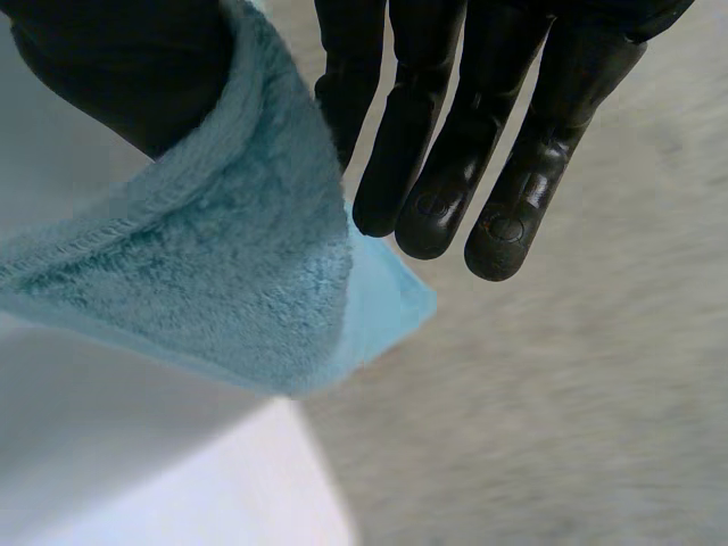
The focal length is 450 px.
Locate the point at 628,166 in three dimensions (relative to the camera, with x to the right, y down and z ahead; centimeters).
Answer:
(32.0, -12.2, 53.0)

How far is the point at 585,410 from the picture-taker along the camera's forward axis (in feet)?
1.85

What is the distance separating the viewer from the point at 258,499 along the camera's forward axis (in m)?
0.48

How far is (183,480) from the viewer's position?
405 mm

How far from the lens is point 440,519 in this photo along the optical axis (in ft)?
2.01

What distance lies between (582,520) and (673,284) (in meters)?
0.32

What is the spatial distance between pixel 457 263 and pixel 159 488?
1.337ft

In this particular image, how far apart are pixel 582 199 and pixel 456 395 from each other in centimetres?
29.4

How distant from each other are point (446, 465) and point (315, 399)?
200 mm

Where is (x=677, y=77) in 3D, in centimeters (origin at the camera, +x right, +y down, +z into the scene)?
(36.6, -22.1, 51.2)

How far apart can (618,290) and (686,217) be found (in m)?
0.11

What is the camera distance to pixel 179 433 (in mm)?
424

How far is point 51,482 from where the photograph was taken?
320 millimetres

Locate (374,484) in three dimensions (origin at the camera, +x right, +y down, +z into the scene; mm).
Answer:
(21, 301, 626)

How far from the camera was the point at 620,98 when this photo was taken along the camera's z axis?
0.52 metres

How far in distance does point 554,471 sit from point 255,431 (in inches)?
15.25

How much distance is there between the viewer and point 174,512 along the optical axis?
0.38 m

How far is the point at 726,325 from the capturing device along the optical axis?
526mm
